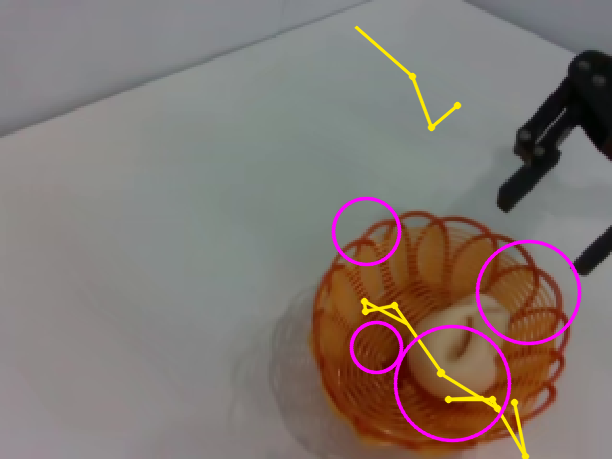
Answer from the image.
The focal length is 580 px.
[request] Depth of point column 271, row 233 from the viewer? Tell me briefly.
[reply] Depth: 44.9 centimetres.
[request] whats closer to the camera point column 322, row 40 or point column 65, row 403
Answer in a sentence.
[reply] Point column 65, row 403 is in front.
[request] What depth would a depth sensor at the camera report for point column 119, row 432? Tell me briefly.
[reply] Looks like 32.8 centimetres.
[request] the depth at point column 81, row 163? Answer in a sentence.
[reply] Point column 81, row 163 sits about 47.5 centimetres away.
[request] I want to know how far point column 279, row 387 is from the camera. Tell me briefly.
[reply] Around 36.1 centimetres.
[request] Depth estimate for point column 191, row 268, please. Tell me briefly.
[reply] Roughly 41.7 centimetres from the viewpoint.
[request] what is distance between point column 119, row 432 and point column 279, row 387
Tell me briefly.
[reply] Around 9.6 centimetres.
